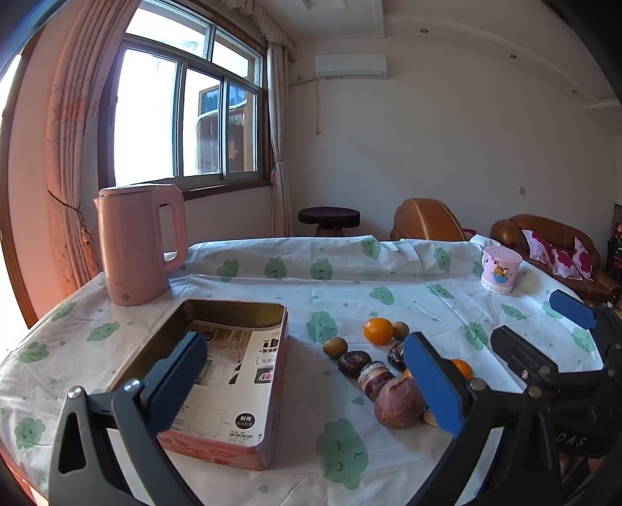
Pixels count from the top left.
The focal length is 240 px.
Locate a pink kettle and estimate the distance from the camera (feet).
(x=135, y=243), 1.1ft
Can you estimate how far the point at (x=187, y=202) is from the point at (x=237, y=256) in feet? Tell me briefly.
Close to 3.7ft.
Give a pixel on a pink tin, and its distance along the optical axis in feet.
(x=218, y=373), 0.8ft
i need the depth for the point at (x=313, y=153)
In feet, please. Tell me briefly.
I'd estimate 7.9ft.
